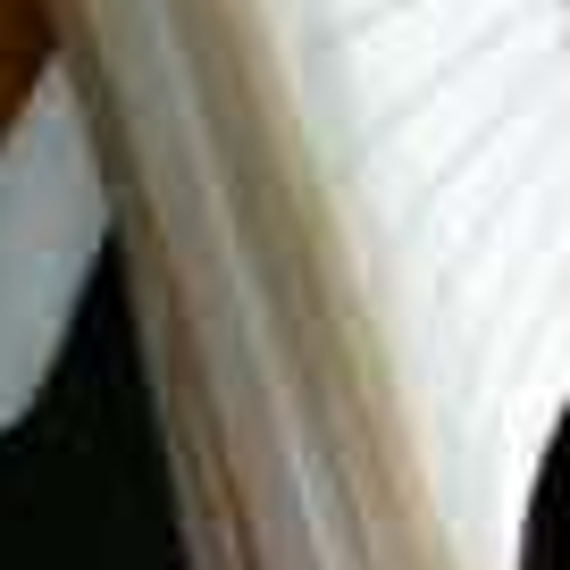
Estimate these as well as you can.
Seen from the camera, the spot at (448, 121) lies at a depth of 12.1 centimeters.
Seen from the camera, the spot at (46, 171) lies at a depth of 47.8 centimeters.
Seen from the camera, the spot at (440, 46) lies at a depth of 12.2 centimeters.
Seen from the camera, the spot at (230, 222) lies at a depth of 7.3 centimeters.
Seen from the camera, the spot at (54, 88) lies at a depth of 44.4 centimeters.
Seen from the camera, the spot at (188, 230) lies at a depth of 7.4 centimeters.
